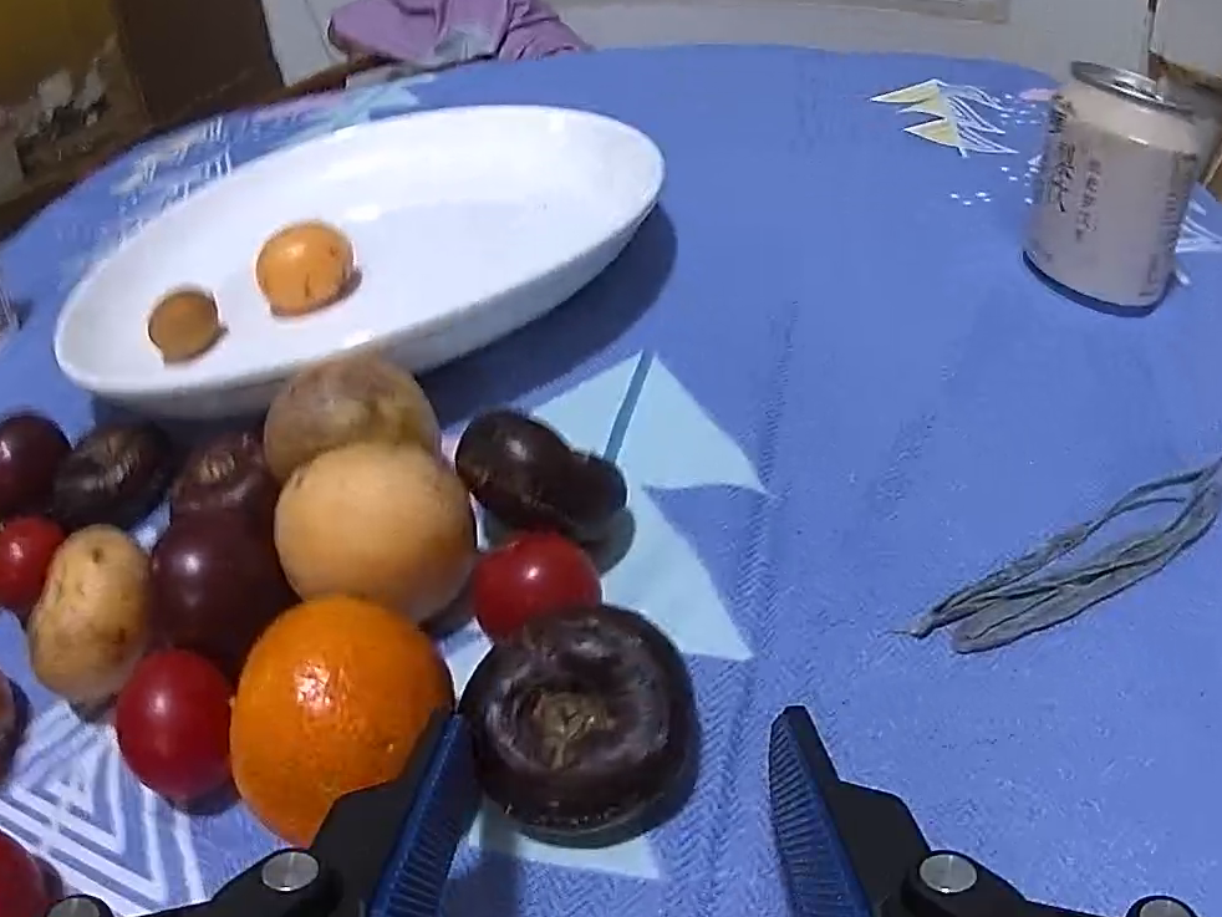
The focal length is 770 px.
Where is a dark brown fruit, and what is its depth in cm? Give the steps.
Location: (510, 462)
Endpoints: (461, 437), (613, 525)
Size in pixels = sqrt((613 - 461)**2 + (525 - 437)**2) = 176 px
True size ~ 4.0 cm
Distance from the camera = focal length * true size / size in pixels = 770 * 4.0 / 176 = 17.5 cm
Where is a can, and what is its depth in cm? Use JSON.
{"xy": [1119, 163], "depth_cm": 21.2}
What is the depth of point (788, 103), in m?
0.417
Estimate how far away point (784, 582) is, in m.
0.177
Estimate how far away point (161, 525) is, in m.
0.208
